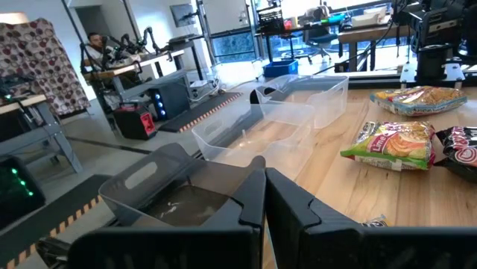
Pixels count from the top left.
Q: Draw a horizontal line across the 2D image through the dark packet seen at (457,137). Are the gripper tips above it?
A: No.
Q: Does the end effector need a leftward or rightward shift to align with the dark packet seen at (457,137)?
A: The dark packet seen at (457,137)? right.
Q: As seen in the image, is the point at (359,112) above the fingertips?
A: Yes.
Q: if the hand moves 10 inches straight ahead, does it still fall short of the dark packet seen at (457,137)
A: No
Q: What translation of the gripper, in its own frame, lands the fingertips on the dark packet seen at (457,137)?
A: The gripper should go 10.7 inches to the right, 2.0 inches down and 7.7 inches forward.
